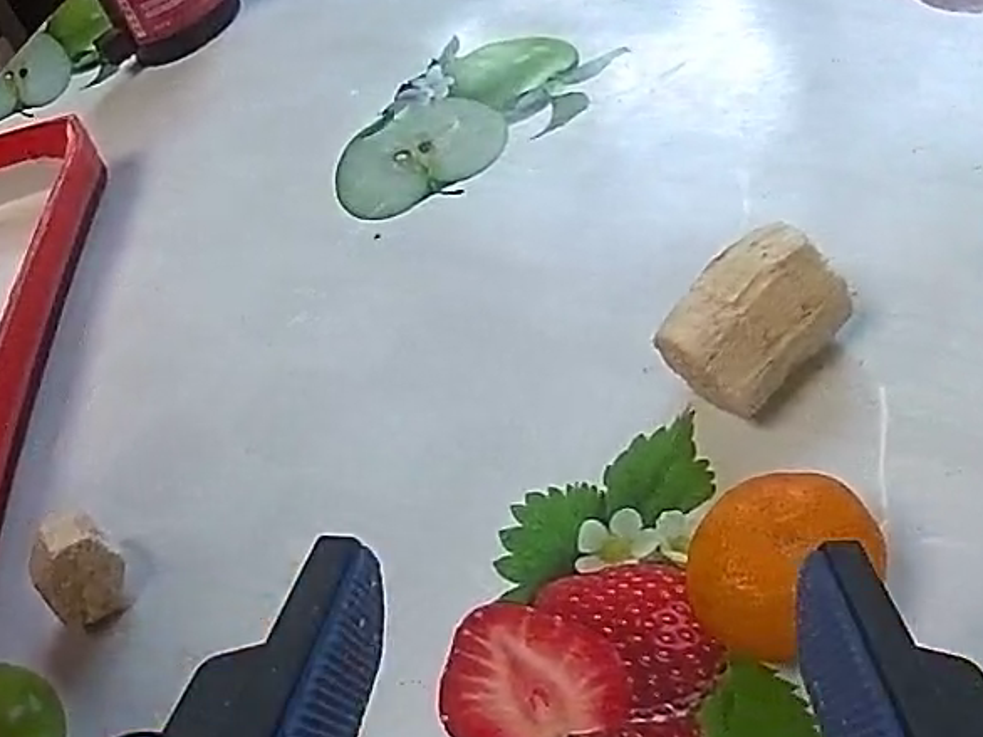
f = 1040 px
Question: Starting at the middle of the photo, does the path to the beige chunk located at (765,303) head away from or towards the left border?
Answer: Away from

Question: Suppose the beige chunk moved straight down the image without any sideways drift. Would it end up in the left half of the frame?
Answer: No

